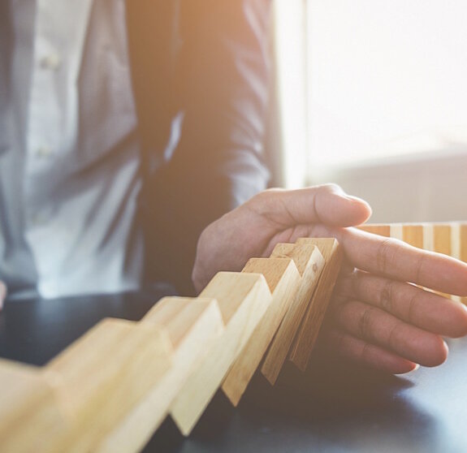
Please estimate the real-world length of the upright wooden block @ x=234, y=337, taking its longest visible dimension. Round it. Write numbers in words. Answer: Seven centimetres
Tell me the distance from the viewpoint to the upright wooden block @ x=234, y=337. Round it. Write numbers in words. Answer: Twenty-eight centimetres
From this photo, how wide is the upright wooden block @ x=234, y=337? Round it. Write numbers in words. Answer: Three centimetres
